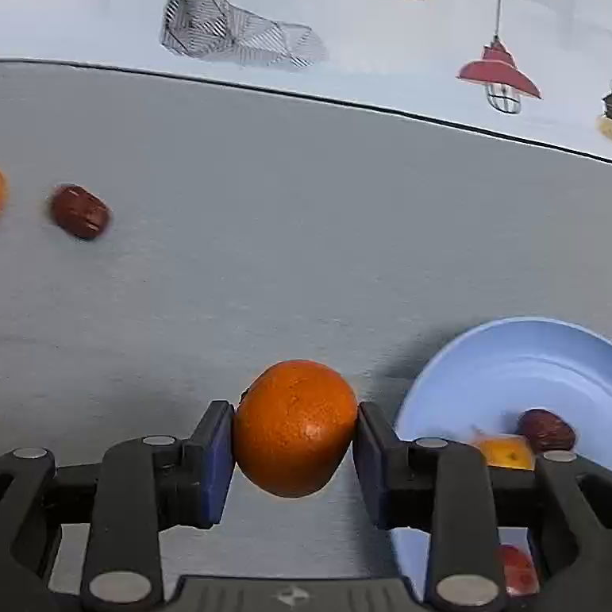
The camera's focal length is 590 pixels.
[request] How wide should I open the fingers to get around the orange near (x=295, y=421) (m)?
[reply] 0.028
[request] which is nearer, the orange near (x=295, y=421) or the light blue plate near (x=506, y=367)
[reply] orange
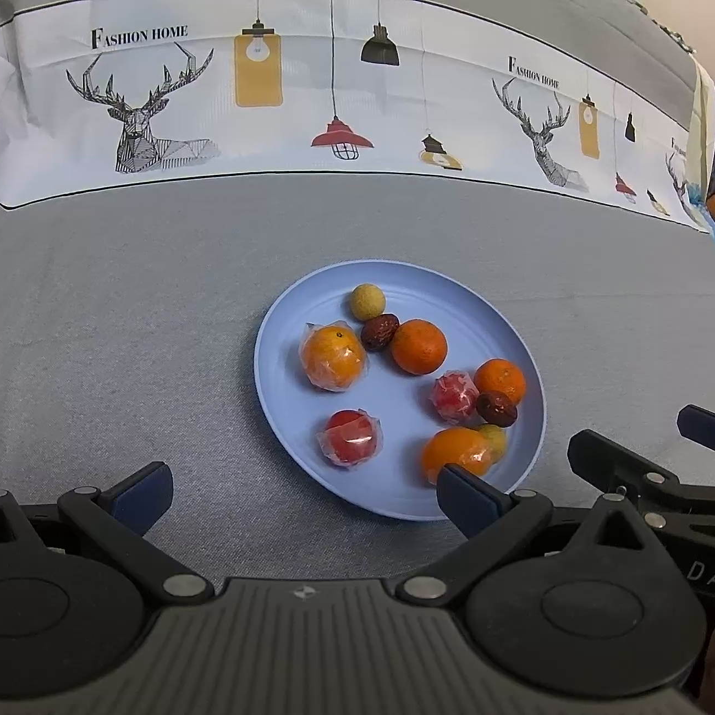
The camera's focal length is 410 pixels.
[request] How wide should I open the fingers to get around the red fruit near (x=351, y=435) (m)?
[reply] 0.033
